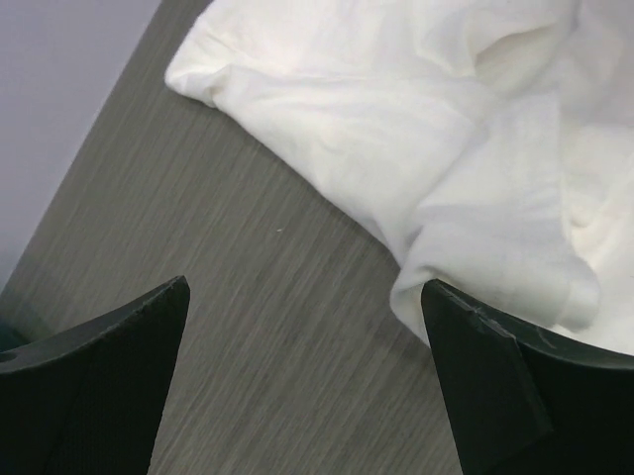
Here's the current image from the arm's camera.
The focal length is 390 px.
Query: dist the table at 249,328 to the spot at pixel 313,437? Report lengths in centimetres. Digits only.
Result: 8
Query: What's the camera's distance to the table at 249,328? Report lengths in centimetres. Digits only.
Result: 26
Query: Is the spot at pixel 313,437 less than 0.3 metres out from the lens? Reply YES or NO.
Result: YES
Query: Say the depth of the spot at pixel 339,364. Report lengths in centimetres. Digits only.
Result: 23
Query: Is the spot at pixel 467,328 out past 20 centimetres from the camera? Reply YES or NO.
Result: NO
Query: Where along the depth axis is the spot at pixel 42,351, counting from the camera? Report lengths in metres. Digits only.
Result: 0.08
